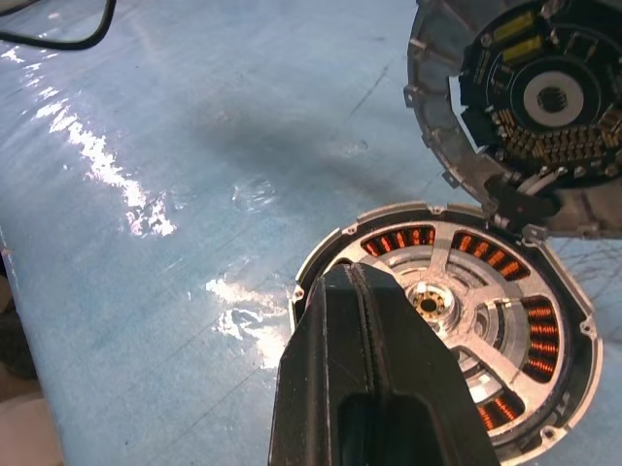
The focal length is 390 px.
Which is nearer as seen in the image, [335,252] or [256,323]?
[335,252]

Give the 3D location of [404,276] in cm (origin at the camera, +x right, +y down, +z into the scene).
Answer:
(3.5, 1.5, 13.7)

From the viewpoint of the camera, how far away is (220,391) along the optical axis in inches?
6.16

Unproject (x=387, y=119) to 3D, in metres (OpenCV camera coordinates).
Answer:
(0.052, -0.074, 0.248)

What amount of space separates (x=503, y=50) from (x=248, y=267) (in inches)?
5.47

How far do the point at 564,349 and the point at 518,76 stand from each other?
8.2cm

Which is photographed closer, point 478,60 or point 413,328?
point 413,328

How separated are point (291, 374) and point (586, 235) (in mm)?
108

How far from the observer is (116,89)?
0.352 metres

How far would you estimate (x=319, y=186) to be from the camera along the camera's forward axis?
22.1 centimetres

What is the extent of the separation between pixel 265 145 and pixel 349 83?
8.3 centimetres

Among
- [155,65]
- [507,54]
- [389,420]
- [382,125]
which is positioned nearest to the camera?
[389,420]

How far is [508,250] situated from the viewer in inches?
5.31

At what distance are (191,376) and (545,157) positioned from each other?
155 millimetres

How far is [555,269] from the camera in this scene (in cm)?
12.1

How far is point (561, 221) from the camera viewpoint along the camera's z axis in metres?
0.123

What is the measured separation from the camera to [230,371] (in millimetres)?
161

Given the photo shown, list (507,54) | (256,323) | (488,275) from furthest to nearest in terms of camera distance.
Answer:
(256,323) → (488,275) → (507,54)

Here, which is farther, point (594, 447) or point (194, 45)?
point (194, 45)

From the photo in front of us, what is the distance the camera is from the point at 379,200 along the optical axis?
0.207 m

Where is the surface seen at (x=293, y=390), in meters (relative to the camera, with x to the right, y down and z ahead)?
(-0.002, 0.026, 0.063)

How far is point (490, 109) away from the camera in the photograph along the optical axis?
0.120 metres

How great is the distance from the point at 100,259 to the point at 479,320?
0.197 meters
